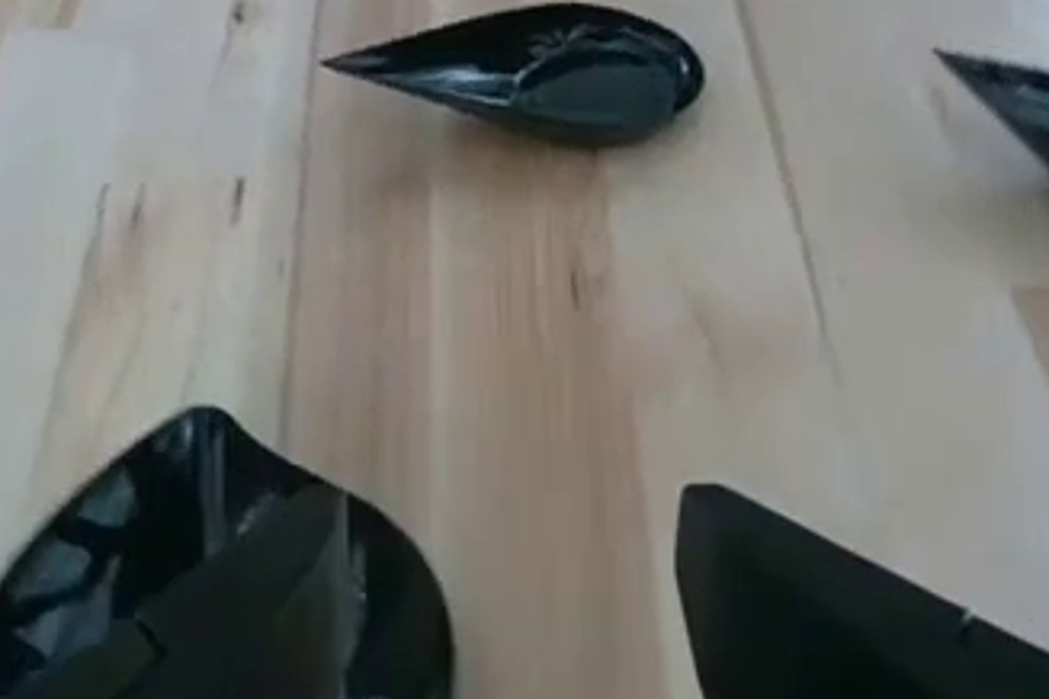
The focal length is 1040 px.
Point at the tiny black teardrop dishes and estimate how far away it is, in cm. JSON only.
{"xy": [534, 75], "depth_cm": 27.3}
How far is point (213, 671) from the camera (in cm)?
6.6
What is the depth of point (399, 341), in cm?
24.6
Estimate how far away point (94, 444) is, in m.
0.237
